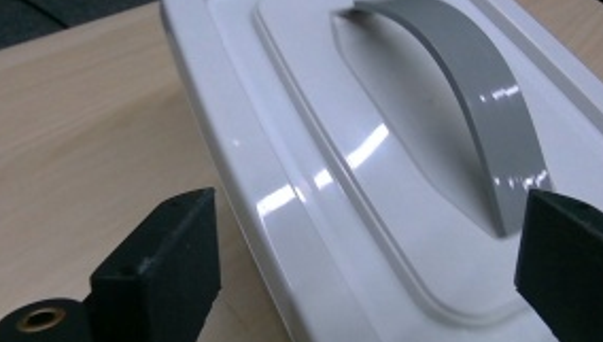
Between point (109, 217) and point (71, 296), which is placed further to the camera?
point (109, 217)

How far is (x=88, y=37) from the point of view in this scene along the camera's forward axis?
0.382 metres

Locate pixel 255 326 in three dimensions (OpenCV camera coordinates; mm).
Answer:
(-25, 86, 254)

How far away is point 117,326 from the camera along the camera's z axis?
0.067 metres

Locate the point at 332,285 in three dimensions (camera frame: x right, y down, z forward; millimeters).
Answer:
(9, 34, 137)

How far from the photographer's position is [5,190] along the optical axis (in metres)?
0.290

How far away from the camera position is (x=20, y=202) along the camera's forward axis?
28.6 cm

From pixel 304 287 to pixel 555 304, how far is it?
6.8 centimetres

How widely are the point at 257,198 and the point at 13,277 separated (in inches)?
7.22

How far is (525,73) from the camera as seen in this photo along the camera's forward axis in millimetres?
236

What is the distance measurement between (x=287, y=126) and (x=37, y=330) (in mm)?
130

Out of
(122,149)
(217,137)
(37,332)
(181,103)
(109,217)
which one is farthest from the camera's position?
(181,103)

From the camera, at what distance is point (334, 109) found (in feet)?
0.626

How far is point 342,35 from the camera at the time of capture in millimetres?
219

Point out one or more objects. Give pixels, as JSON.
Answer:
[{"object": "handle", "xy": [472, 113]}]

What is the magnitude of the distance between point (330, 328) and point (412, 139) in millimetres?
95

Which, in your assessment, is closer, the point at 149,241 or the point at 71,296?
the point at 149,241

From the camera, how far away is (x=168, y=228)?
0.256 ft
